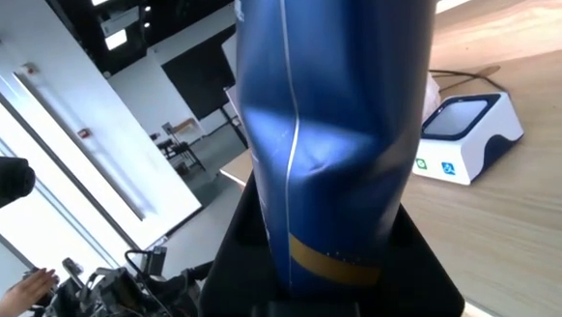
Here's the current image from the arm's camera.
**Question:** At what distance from the camera does the scanner at (465, 133) appear (centimetres)?
**Answer:** 36.2

**Question:** Find the depth of the blue bottle at (334, 115). Measure in centimetres.
**Answer:** 4.8

**Question:** I'm trying to figure out how much farther back the surface at (546, 72) is than the surface at (250, 266). Any idea (centimetres)?
**Answer:** 41.3

**Question:** Looking at this photo, what's the depth of the surface at (306, 283) (centimetres)?
**Answer:** 6.4

**Question:** distance camera the surface at (545, 310)
Measure in centimetres.
**Answer:** 22.5

**Question:** Can you tell me which is farther away, the surface at (441, 77) or the surface at (466, 178)?
**Answer:** surface at (441, 77)

**Question:** Calculate the distance from the scanner at (465, 133) to the surface at (249, 284). Measure in centimetres.
**Answer:** 37.3

